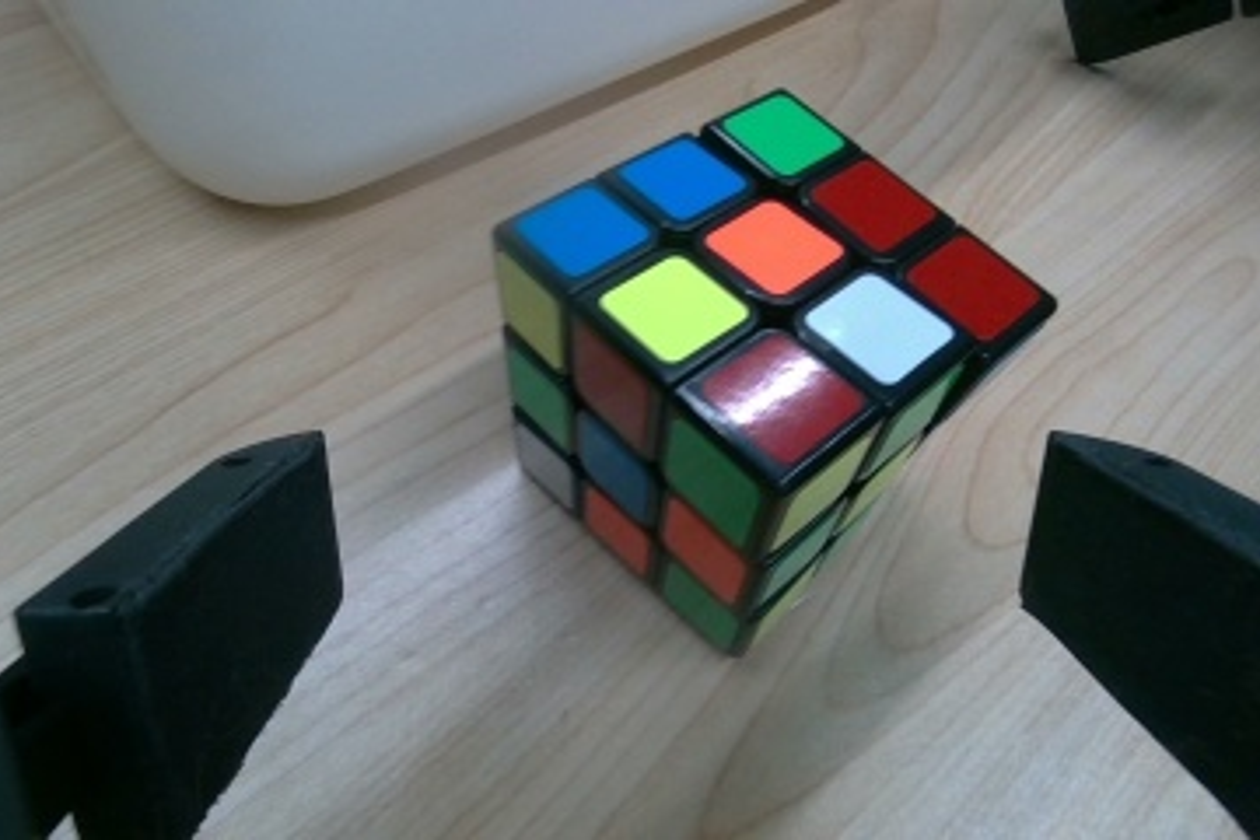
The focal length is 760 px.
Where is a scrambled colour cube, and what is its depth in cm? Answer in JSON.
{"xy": [761, 316], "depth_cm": 10.0}
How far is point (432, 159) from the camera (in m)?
0.199
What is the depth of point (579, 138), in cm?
20.8
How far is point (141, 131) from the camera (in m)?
0.163
